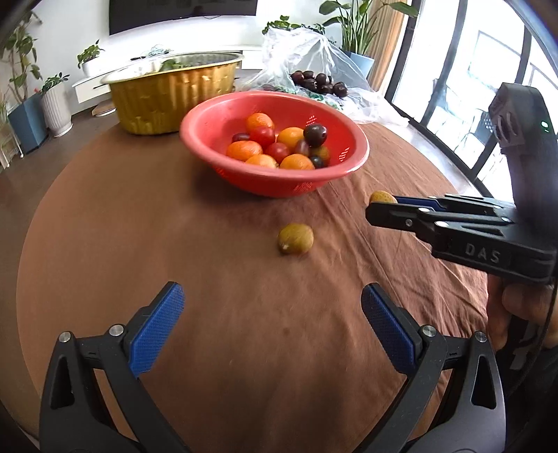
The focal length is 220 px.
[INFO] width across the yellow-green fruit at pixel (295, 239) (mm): 28
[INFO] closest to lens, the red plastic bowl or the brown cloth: brown cloth
